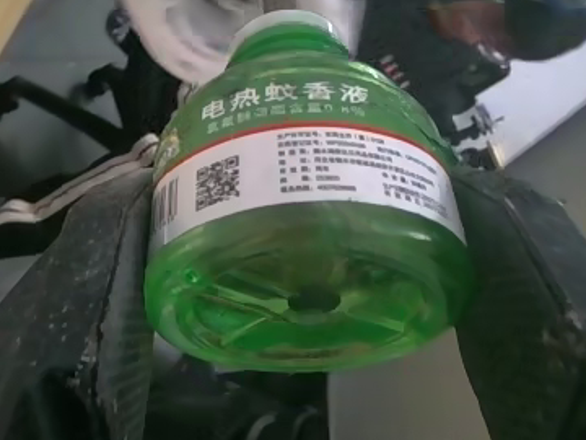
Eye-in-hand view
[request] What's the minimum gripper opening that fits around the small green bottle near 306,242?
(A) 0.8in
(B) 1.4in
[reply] (B)
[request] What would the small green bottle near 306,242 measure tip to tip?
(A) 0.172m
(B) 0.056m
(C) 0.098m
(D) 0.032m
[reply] (B)
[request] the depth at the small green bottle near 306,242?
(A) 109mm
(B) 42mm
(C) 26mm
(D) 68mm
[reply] (D)
